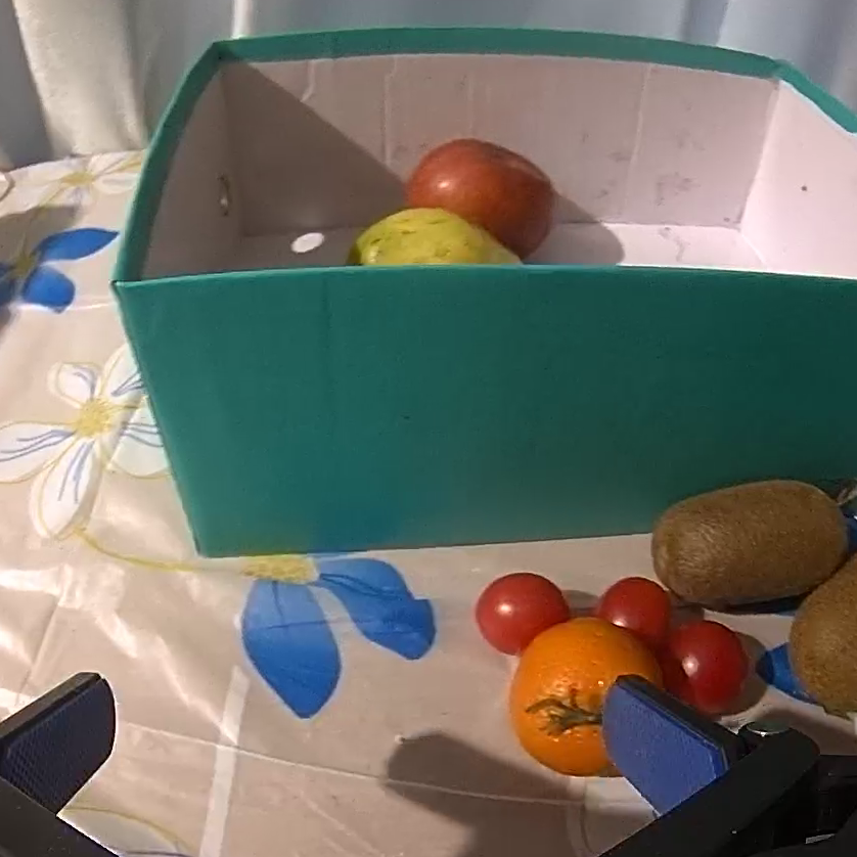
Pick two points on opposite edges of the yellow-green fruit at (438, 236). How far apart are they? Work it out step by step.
Physical size ≈ 5.1 cm
Edge pixels: (356, 238), (492, 236)
Apparent size = sqrt((492 - 356)^2 + (238 - 236)^2) = 136 px
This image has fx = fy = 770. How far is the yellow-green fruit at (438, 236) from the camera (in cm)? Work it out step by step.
Distance = focal length * physical size / apparent size = 770 * 5.1 / 136 = 28.9 cm
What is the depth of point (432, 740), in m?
0.208
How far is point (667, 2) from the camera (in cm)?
41.0
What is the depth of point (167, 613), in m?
0.237
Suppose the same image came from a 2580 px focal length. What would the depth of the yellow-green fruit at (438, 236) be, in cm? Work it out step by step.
Distance = focal length * physical size / apparent size = 2580 * 5.1 / 136 = 96.7 cm
